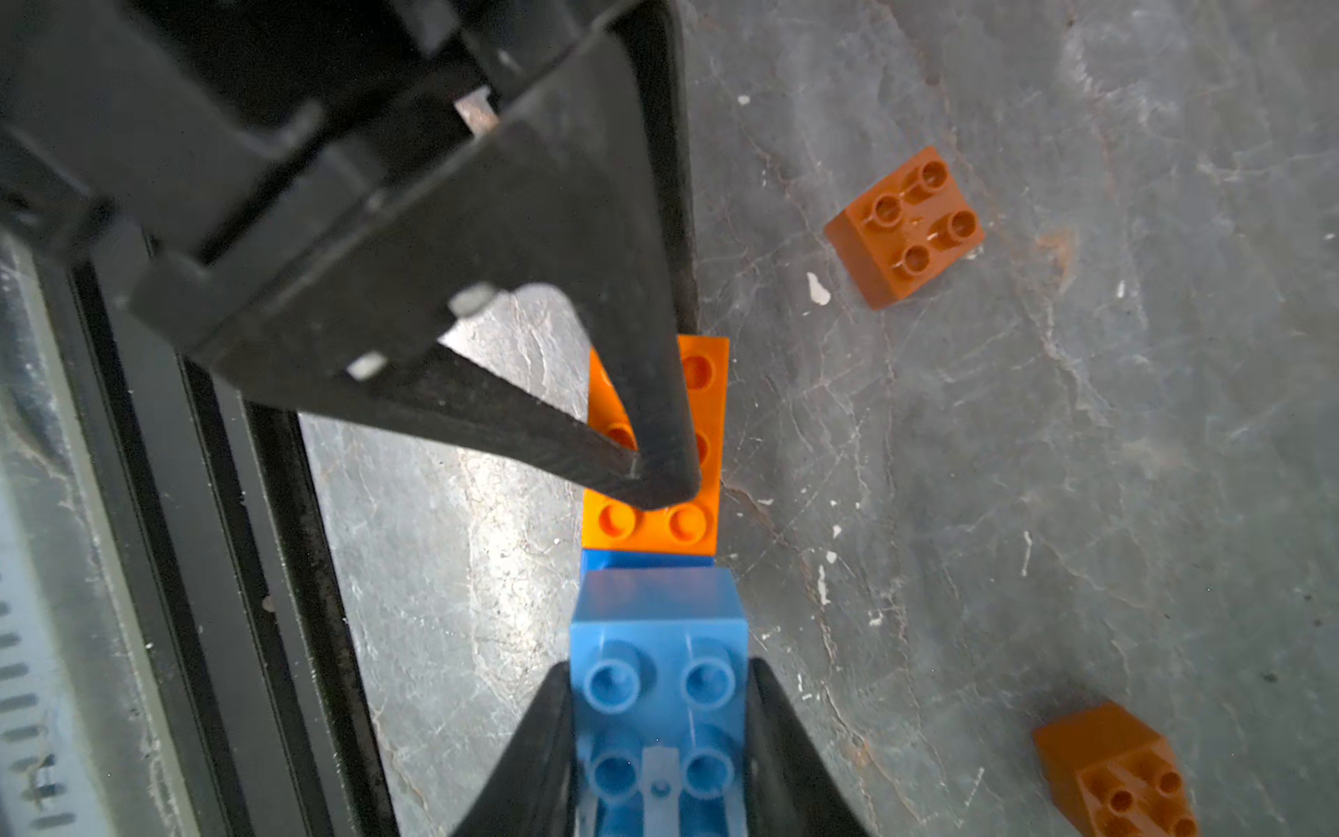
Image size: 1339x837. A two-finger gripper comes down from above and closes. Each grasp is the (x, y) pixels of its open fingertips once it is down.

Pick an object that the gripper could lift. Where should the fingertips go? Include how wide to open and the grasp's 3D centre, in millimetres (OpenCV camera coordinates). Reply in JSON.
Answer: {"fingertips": [[824, 289], [962, 185]], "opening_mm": 54, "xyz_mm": [78, -55, 155]}

